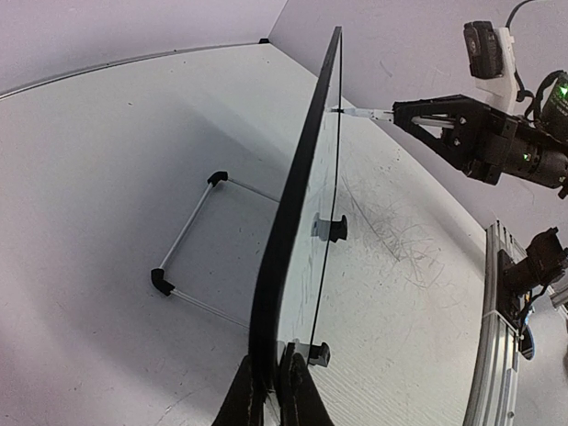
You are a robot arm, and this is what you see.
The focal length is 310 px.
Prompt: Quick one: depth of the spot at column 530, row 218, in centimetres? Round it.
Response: 59

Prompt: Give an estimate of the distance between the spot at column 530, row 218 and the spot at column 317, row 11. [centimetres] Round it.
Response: 72

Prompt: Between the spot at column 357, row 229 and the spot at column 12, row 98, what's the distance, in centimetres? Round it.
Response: 51

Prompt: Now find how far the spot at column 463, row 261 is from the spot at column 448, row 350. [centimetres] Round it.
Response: 21

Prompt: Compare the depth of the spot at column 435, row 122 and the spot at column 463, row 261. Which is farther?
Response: spot at column 463, row 261

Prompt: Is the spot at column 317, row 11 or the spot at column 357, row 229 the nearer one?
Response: spot at column 357, row 229

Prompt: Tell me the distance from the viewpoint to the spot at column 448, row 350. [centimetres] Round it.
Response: 36

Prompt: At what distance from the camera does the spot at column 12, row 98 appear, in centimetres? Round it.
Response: 28

